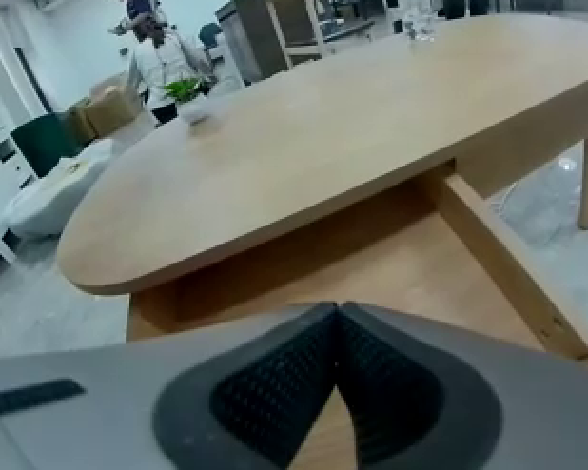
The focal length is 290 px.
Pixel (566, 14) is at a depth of 147 centimetres.
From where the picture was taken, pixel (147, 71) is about 169 centimetres away.
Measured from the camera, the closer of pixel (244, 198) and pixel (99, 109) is pixel (244, 198).
